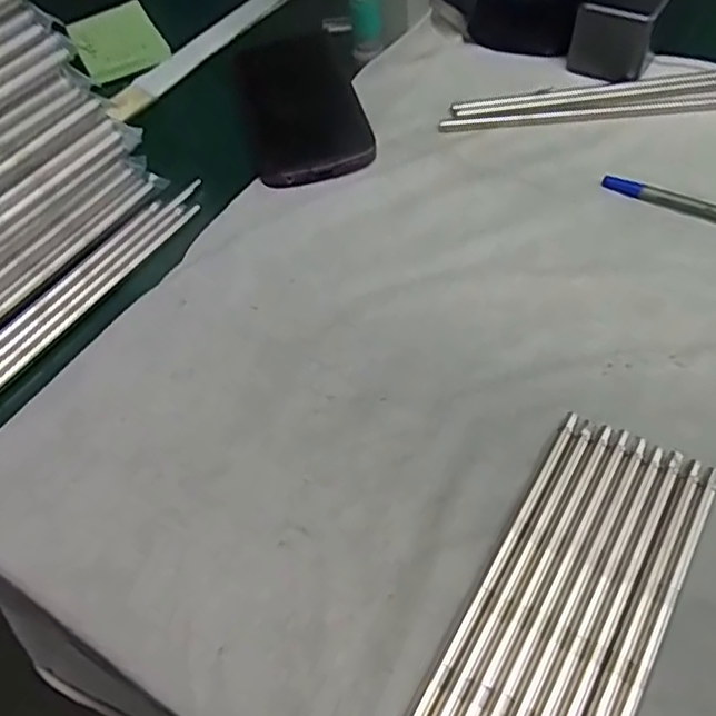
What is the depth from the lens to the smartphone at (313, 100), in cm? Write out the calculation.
Edge pixels: (286, 37), (323, 180)
Physical span across the view ≈ 10.6 cm
Apparent span = √((323 − 286)² + (180 − 37)²) = 148 px
Focal length ≈ 710 px
Distance = focal length × physical span ÷ apparent span = 710 × 10.6 ÷ 148 = 50.9 cm
